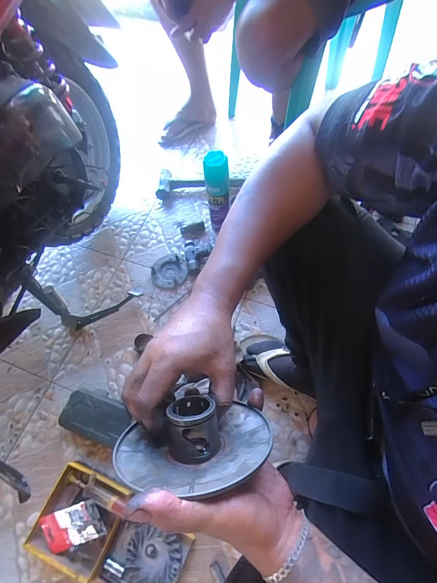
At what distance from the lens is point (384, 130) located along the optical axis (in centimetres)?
25.7

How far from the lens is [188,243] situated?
3.035ft

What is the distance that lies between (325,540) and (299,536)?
0.031 metres

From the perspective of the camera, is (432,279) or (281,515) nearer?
(281,515)

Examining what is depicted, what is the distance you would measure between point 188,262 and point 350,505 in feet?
2.365

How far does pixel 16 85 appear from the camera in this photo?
54.1 cm

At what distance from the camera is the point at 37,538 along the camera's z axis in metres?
0.581

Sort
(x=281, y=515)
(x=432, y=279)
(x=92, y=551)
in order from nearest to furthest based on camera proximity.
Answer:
(x=281, y=515)
(x=432, y=279)
(x=92, y=551)

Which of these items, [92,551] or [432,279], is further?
[92,551]

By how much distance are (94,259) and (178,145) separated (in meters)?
0.569

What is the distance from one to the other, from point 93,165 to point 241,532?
2.954 ft

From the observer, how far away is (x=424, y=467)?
0.857 ft

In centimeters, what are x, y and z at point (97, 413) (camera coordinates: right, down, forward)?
(-28.5, 29.0, 67.0)

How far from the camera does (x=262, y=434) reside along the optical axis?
24.8 centimetres

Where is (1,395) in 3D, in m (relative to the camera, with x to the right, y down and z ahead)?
(-0.576, 0.281, 0.763)

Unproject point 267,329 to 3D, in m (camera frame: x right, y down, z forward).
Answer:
(0.133, 0.108, 0.789)

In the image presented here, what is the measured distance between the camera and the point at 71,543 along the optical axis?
0.576 metres

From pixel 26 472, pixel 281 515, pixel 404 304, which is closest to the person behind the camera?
pixel 281 515

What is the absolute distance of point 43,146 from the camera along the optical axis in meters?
0.606

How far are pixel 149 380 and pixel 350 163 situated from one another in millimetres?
273

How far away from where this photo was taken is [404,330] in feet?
0.912

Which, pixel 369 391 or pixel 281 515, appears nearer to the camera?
pixel 281 515

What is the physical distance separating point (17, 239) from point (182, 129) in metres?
0.786
